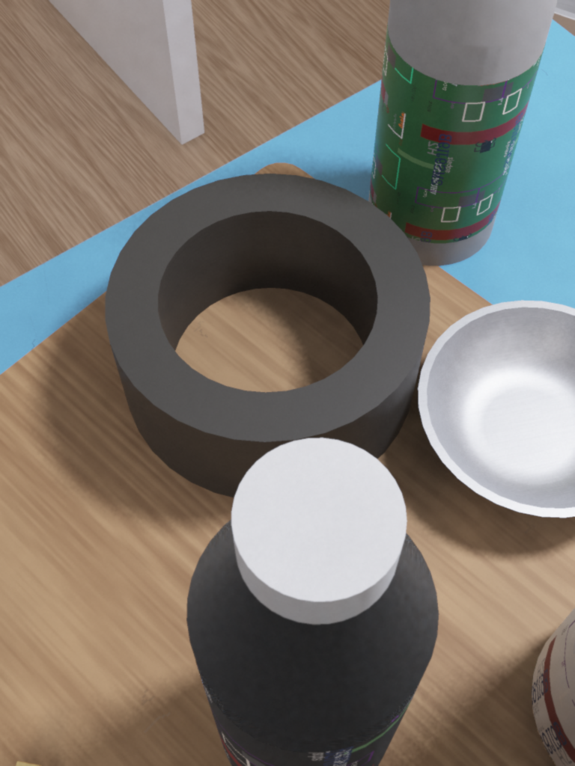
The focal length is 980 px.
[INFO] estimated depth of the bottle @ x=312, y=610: 165 mm
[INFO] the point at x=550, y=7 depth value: 310 mm
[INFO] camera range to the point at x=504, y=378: 372 mm
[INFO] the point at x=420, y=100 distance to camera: 331 mm
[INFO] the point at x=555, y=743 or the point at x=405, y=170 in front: the point at x=555, y=743
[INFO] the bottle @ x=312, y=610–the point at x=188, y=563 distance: 181 mm
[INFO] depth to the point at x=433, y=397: 352 mm
